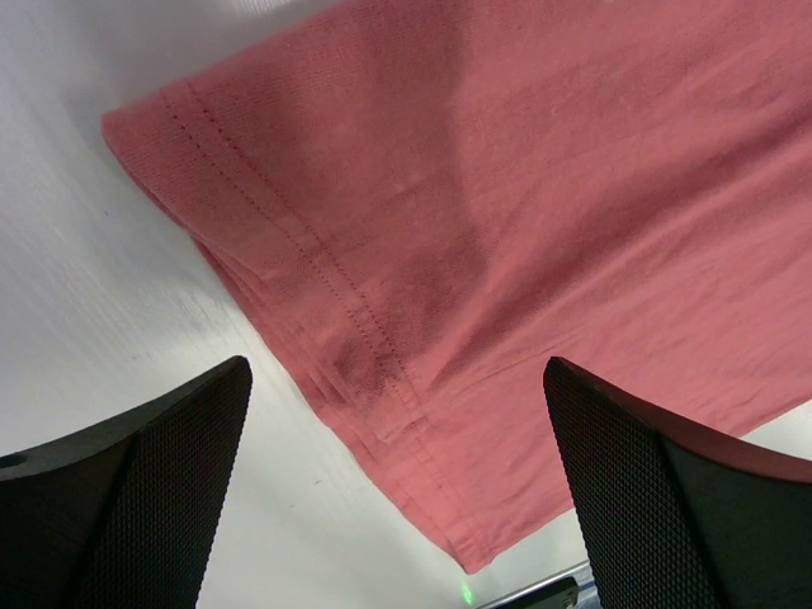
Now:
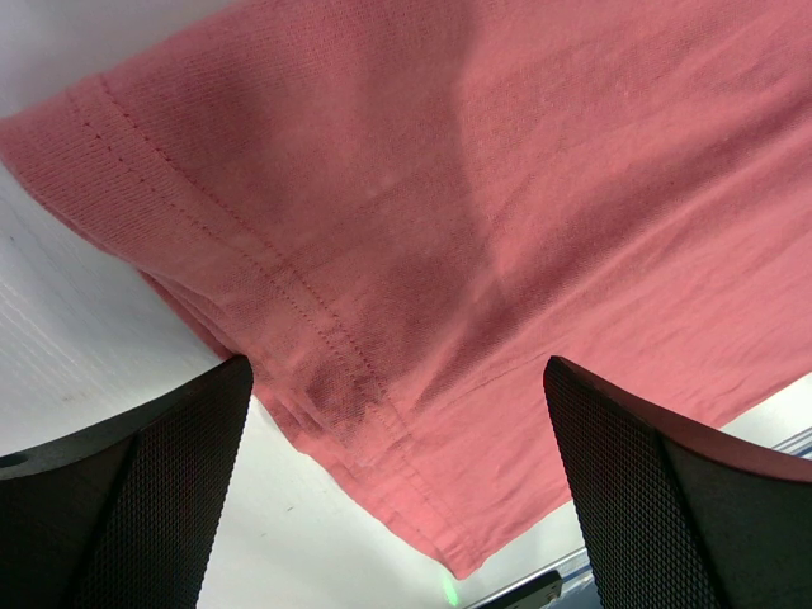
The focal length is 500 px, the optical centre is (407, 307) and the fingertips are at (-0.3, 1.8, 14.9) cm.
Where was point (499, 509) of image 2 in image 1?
[510, 505]
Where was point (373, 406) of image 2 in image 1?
[392, 381]
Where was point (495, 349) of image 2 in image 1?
[506, 338]
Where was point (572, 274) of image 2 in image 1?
[579, 271]
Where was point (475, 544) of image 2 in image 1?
[485, 539]
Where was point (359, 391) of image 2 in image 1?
[380, 366]
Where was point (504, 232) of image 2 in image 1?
[517, 229]
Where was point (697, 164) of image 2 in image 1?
[698, 174]
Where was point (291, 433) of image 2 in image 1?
[316, 405]
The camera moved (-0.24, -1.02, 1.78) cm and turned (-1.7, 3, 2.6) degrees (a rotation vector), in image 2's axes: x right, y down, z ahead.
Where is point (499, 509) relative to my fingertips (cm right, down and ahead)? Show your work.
Same point in image 1: (510, 505)
Lens distortion: small
With the camera's turn undone = (510, 505) rotated by (1.7, -3, -2.6) degrees = (490, 482)
Shift in y = 482 - 509 = -27 px
Pixels from centre = 482 - 307 = 175 px
Depth = (focal length · move down - pixels from centre · move ahead) / shift = (500 · (-1.02) - 175 · 1.78) / (-27) = (-510 - 311.5) / (-27) = -821.5 / (-27) = 30.4 cm
Right of the camera = (x - centre x) · depth / focal length = (499 - 407) · 30.4 / 500 = 5.6 cm
Down from the camera = (y - centre y) · depth / focal length = (509 - 307) · 30.4 / 500 = 12.3 cm
Offset = (right, down, depth) - fingertips = (5.6, 12.3, 30.4) - (-0.3, 1.8, 14.9) = (5.9, 10.5, 15.5) cm
Between the fingers? no
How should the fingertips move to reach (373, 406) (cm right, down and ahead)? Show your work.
Same point in image 1: (392, 381)
Lens distortion: small
With the camera's turn undone = (392, 381) rotated by (1.7, -3, -2.6) degrees = (369, 367)
Shift in y = 367 - 406 = -39 px
Pixels from centre = 367 - 307 = 60 px
Depth = (focal length · move down - pixels from centre · move ahead) / shift = (500 · (-1.02) - 60 · 1.78) / (-39) = (-510 - 106.8) / (-39) = -616.8 / (-39) = 15.8 cm
Right of the camera = (x - centre x) · depth / focal length = (373 - 407) · 15.8 / 500 = -1.1 cm
Down from the camera = (y - centre y) · depth / focal length = (406 - 307) · 15.8 / 500 = 3.1 cm
Offset = (right, down, depth) - fingertips = (-1.1, 3.1, 15.8) - (-0.3, 1.8, 14.9) = (-0.8, 1.3, 0.9) cm
Between the fingers? maybe
